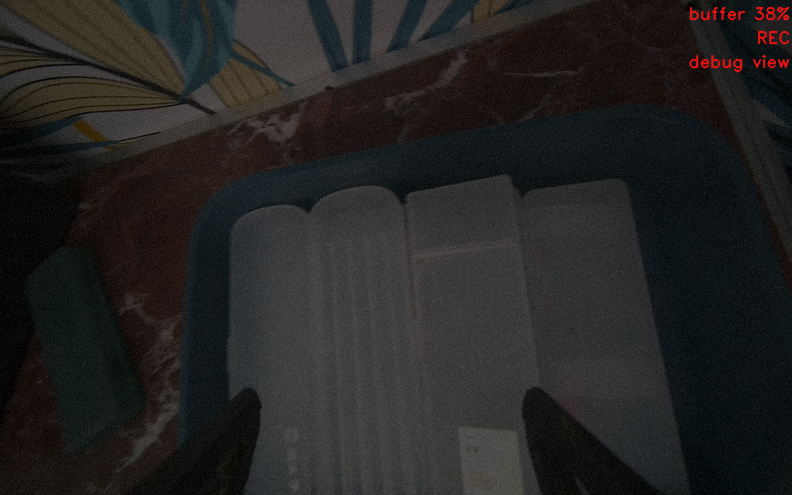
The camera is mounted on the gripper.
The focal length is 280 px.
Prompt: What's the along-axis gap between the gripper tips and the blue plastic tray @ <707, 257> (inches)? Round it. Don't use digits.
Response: three inches

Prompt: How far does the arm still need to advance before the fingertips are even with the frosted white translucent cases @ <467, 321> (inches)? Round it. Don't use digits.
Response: three inches

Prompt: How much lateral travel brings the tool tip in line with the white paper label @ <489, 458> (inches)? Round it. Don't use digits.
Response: right by two inches

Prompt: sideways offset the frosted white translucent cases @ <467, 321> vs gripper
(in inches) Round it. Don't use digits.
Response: right by two inches

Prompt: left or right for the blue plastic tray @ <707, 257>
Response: right

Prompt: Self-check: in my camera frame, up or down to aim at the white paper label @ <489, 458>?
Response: down

